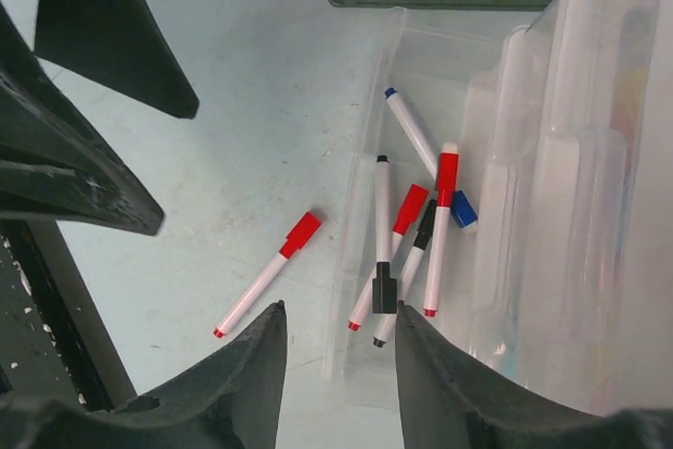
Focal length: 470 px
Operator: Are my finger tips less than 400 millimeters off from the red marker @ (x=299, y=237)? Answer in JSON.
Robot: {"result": true}
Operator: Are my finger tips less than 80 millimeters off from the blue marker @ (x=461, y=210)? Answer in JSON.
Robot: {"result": false}
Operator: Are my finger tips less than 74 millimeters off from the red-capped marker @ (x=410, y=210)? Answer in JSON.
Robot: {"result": false}
